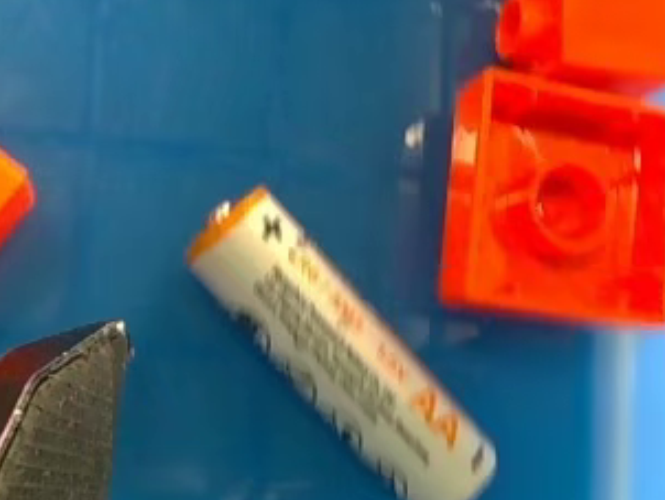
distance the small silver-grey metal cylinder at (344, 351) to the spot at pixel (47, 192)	1.9 inches
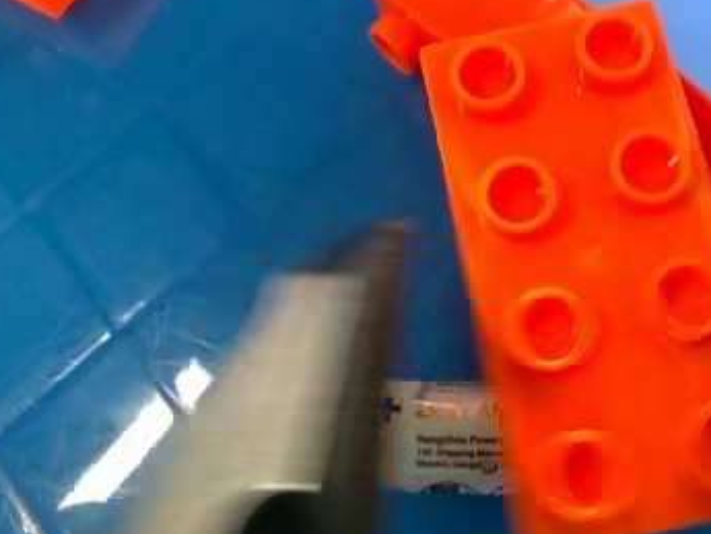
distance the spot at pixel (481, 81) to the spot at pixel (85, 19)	2.9 inches
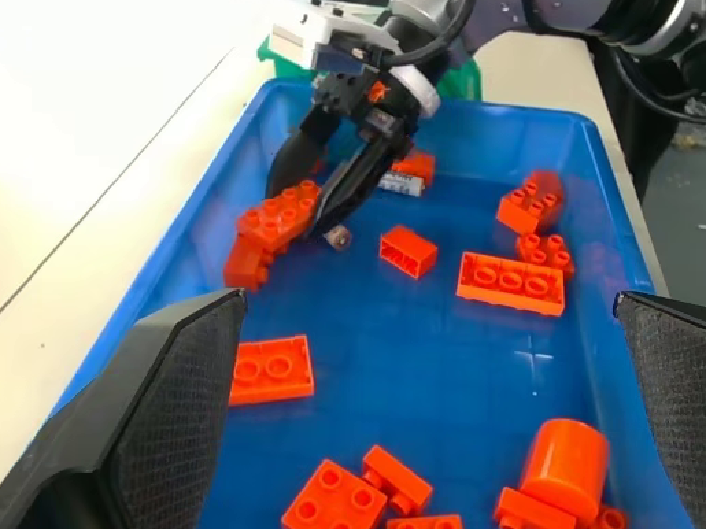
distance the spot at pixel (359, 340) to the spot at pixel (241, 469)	3.5 inches
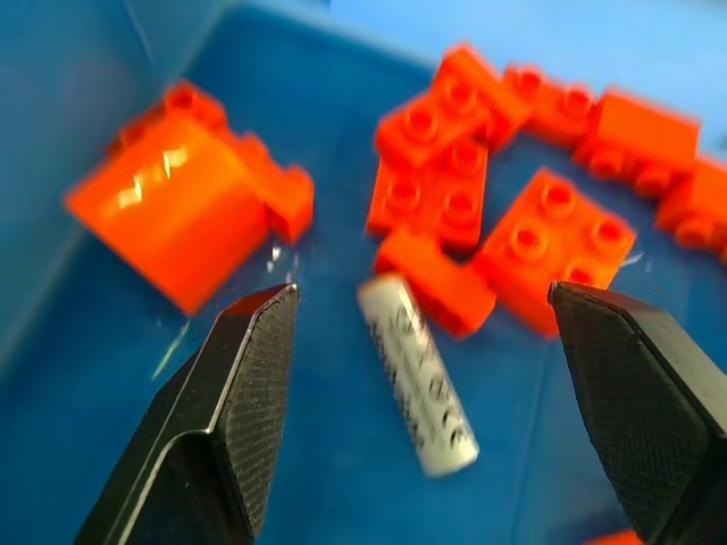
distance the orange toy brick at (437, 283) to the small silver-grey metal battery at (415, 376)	1.0 inches
